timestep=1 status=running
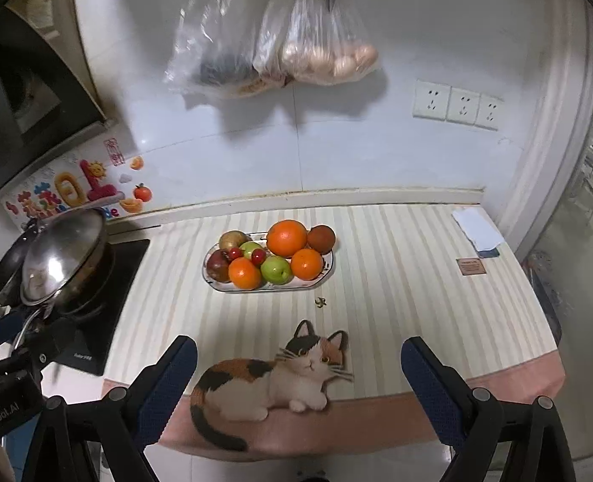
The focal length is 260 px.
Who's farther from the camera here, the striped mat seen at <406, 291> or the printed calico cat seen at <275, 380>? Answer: the striped mat
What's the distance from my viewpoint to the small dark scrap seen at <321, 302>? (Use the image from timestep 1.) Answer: 483mm
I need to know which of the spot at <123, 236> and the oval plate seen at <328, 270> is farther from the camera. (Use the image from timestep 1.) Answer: the spot at <123, 236>
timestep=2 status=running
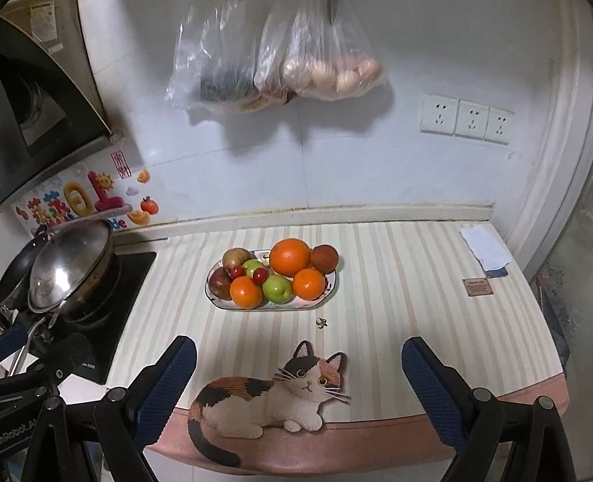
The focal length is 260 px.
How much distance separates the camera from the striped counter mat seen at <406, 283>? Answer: 514mm
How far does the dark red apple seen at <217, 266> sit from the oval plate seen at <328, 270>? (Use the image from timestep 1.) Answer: 213mm
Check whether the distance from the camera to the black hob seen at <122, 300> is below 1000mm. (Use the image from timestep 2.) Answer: yep
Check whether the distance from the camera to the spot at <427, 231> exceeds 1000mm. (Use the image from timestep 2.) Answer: nope
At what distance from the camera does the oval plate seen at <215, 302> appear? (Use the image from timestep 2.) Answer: 499mm
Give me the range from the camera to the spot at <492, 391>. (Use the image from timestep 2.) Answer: 309mm
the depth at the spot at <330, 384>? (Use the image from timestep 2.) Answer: 380mm
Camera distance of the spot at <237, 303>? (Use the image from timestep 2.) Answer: 461mm
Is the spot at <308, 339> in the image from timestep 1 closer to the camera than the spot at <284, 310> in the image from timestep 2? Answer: yep
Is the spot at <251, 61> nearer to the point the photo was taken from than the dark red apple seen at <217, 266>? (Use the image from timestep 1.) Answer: yep
